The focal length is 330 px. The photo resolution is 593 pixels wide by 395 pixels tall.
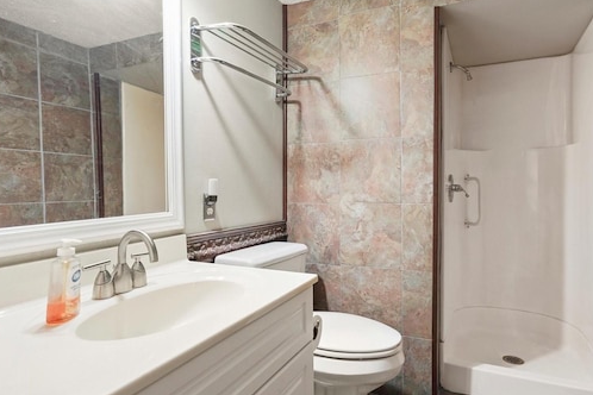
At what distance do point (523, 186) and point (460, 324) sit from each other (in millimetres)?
1084

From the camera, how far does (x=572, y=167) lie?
1993 millimetres

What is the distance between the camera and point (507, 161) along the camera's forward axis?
229cm

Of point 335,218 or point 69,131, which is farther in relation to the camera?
point 335,218

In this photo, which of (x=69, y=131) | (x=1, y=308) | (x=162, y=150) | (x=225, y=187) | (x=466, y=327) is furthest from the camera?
(x=466, y=327)

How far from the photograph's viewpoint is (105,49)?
1.08 m

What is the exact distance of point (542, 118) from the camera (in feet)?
7.10

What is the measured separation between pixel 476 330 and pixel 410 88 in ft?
5.67

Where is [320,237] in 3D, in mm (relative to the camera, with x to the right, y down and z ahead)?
(145, 223, 1853)

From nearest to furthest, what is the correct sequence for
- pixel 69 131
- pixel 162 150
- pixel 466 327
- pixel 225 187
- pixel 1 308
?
pixel 1 308 < pixel 69 131 < pixel 162 150 < pixel 225 187 < pixel 466 327

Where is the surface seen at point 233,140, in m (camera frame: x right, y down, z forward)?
(-0.28, -0.27, 1.58)

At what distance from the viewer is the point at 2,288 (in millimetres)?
842

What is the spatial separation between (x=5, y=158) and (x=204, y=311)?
0.62m

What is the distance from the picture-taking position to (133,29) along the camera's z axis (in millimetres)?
1164

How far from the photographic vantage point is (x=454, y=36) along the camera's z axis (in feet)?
6.10

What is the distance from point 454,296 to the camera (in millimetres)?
2137

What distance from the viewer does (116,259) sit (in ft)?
3.51

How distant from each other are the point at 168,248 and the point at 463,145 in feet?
7.14

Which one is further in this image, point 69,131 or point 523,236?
point 523,236

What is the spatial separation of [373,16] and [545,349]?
2.23m

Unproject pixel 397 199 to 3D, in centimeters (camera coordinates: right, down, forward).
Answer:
(52, 1, 164)

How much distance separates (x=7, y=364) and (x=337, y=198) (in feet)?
4.67

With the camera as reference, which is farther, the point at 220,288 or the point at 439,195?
the point at 439,195
